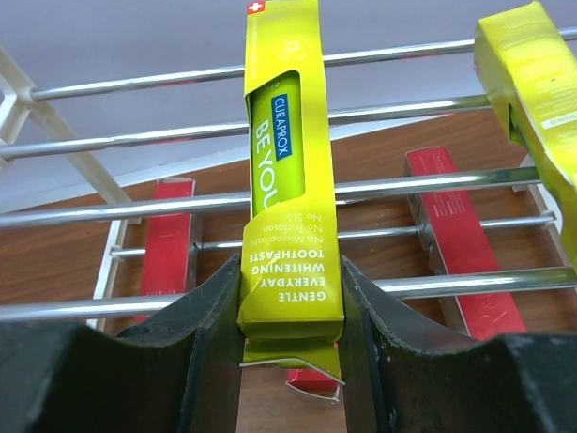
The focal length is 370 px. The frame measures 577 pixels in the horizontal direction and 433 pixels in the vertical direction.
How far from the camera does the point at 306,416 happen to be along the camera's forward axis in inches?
12.38

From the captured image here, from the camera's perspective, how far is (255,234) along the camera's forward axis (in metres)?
0.126

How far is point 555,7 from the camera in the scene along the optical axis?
422mm

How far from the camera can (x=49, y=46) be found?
14.04 inches

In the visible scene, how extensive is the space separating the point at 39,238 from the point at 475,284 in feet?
1.572

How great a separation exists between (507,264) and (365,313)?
334 millimetres

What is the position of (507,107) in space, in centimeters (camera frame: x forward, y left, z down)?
(18.9, -11.4, -5.7)

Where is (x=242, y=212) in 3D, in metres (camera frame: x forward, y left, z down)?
(0.430, 0.053, -0.004)

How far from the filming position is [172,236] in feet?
1.089

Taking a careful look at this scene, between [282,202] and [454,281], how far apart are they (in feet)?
0.306

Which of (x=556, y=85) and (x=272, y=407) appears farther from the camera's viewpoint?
(x=272, y=407)

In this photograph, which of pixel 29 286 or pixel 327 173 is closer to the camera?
pixel 327 173

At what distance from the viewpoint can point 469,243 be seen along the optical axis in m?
0.295

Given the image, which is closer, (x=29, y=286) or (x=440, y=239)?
(x=440, y=239)

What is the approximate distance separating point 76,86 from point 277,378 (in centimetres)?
29.2

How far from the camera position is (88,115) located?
1.396 feet

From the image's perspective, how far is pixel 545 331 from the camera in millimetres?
337

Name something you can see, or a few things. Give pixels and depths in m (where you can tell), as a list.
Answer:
- white wire shelf (129, 208)
- slim yellow toothpaste box (285, 167): 0.143 m
